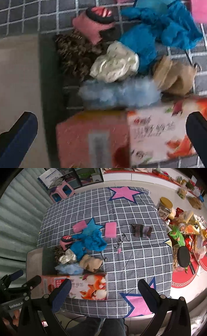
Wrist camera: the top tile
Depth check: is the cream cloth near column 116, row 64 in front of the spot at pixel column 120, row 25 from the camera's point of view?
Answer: Yes
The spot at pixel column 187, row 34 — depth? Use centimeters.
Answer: The depth is 27.8 cm.
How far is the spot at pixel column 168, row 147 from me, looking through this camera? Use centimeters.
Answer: The spot at pixel column 168, row 147 sits about 25.1 cm away.
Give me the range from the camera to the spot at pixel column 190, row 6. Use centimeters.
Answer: About 30.2 cm from the camera.
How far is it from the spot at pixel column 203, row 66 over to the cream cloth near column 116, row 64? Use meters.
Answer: It's about 0.183 m.
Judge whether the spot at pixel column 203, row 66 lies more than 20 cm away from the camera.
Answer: Yes
